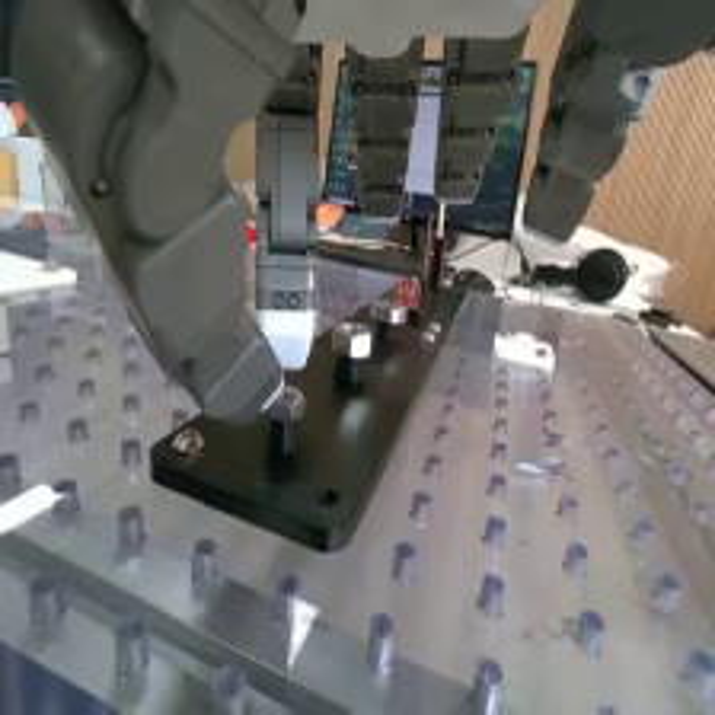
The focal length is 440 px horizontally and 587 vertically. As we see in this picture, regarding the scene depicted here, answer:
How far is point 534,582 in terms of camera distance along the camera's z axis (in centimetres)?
12.2

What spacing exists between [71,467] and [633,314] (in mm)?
1045

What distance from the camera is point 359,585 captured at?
0.371 feet

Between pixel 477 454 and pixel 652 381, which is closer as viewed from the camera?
pixel 477 454

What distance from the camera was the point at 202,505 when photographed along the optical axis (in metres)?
0.131

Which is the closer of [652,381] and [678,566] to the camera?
[678,566]

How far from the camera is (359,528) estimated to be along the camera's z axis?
0.132 meters

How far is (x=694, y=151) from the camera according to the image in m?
2.209

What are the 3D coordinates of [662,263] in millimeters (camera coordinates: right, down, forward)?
(756, -176, 1092)

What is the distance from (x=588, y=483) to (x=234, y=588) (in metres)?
0.137

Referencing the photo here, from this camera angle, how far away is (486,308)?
1.403 ft

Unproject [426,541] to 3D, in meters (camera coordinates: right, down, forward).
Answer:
(0.019, 0.042, 0.131)

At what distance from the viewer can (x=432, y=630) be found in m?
0.105

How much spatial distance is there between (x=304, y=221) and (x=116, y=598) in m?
0.091

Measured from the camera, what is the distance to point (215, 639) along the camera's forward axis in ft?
0.312

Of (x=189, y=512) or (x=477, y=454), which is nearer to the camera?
(x=189, y=512)

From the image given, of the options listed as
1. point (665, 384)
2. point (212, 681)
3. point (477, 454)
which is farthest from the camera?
point (665, 384)

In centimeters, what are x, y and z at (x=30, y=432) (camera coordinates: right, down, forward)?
(-11.7, 2.0, 15.3)

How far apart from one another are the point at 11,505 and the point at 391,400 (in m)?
0.135

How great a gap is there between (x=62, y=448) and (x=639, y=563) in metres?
0.190

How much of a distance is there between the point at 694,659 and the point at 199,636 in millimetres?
119

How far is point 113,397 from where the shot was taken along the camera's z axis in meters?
0.182

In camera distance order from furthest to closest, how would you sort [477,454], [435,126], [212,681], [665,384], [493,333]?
[435,126] > [493,333] > [665,384] > [477,454] > [212,681]
